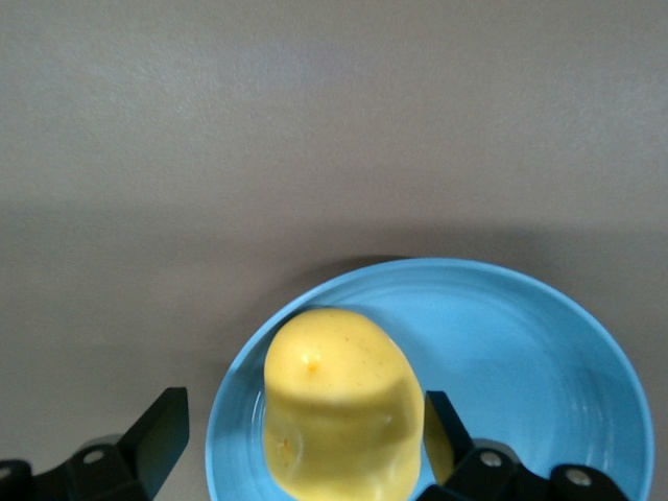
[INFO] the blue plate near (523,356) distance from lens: 19.0 cm.
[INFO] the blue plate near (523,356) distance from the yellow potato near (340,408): 9.6 cm.
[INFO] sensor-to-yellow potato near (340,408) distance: 14.9 cm.
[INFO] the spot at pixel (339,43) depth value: 17.0 cm.
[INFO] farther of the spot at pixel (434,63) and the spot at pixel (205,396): The spot at pixel (205,396).
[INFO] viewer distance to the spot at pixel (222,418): 18.5 cm.
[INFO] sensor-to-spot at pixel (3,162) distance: 18.2 cm.
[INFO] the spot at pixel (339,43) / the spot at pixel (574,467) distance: 16.8 cm.
